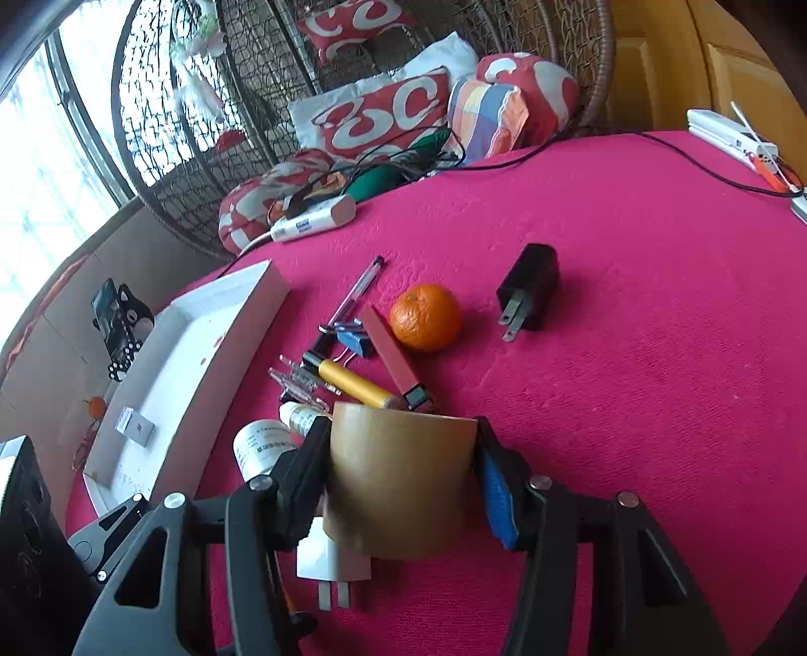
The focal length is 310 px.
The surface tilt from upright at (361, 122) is 38 degrees.
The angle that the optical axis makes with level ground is 41 degrees.
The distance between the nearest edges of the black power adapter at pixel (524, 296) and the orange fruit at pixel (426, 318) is 0.9in.
